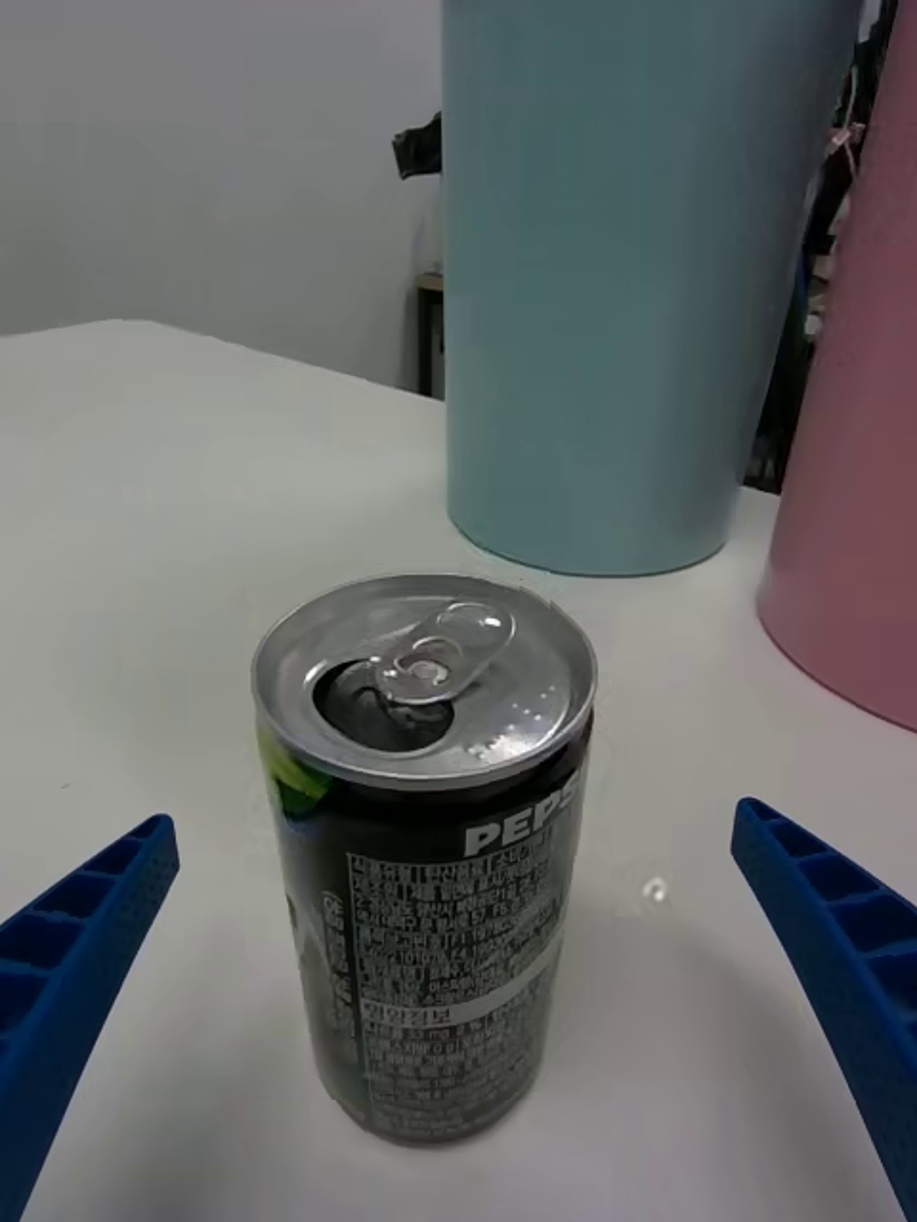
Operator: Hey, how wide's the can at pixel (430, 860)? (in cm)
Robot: 4.7 cm
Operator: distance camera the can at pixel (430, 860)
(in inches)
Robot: 4.0 in
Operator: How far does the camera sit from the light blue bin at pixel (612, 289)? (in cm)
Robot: 27.7 cm
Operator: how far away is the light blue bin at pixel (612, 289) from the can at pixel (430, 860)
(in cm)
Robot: 24.2 cm
